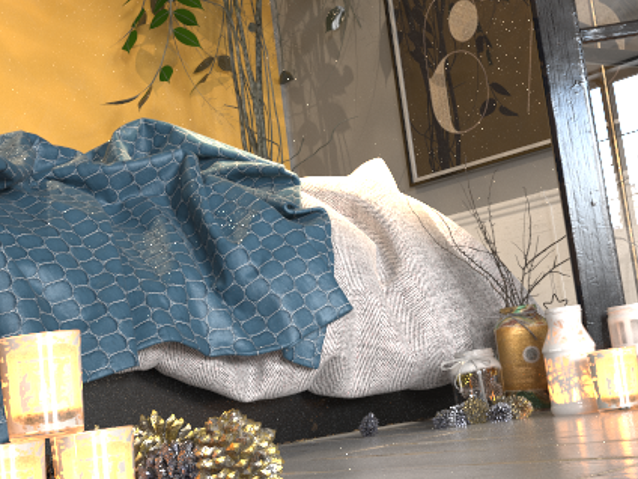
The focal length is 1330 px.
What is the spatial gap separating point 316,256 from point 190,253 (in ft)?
0.75

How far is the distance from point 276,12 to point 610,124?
3.20 meters

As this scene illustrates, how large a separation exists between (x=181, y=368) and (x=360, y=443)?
0.33 m

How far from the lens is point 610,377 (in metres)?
2.11

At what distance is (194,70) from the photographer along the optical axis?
514cm

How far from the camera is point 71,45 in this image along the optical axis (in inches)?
190

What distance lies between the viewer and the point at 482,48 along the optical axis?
14.6ft

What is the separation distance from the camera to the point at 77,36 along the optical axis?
191 inches

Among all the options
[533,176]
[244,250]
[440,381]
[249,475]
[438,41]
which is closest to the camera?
[249,475]

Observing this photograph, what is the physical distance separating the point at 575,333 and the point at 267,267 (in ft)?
1.82

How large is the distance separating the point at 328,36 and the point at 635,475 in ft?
13.5

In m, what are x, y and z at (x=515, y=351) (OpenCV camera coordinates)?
(0.36, 0.21, 2.47)

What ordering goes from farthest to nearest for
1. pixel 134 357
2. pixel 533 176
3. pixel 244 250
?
pixel 533 176
pixel 244 250
pixel 134 357

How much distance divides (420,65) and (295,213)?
227 cm

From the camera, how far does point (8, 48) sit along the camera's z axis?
15.4ft

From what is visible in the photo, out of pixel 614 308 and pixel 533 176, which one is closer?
pixel 614 308

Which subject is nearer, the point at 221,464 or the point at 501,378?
the point at 221,464

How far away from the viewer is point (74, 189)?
8.04 feet

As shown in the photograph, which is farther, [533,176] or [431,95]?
[431,95]

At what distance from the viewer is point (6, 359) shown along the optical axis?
51.2 inches

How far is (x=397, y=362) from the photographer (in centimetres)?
250

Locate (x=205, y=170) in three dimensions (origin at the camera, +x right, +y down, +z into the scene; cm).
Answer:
(-24, -15, 283)

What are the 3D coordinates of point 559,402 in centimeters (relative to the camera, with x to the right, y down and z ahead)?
(40, 27, 223)
